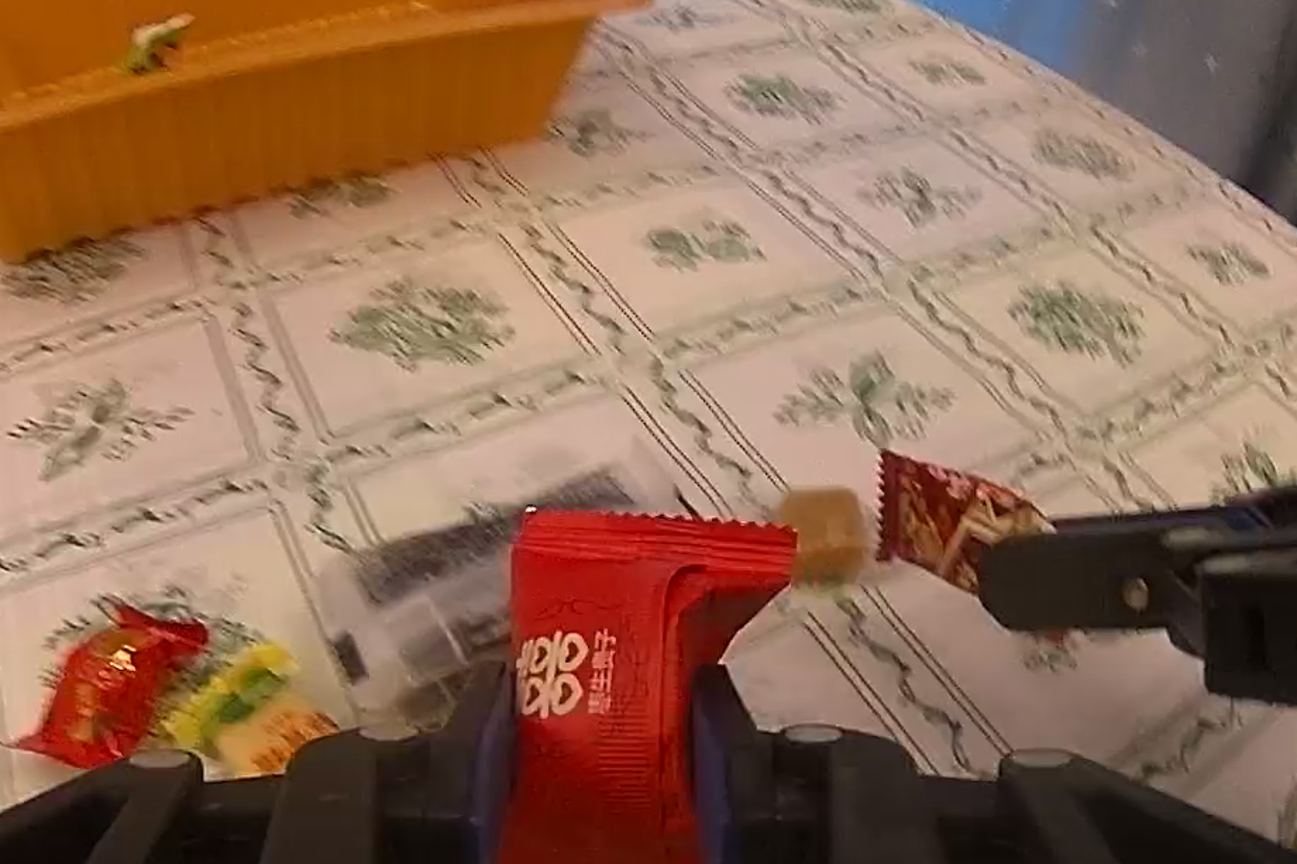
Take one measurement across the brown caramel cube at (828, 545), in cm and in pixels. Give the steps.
True size ~ 2.6 cm
Edge pixels: (813, 487), (840, 587)
Size in the image = sqrt((840 - 813)**2 + (587 - 487)**2) = 104 px
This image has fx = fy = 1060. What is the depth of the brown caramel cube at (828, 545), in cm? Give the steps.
Distance from the camera = focal length * true size / size in the image = 1060 * 2.6 / 104 = 26.5 cm
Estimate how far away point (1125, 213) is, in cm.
39.8
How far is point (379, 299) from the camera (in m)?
0.327
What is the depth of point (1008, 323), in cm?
33.5
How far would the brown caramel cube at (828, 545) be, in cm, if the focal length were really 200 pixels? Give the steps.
Distance from the camera = focal length * true size / size in the image = 200 * 2.6 / 104 = 5.0 cm
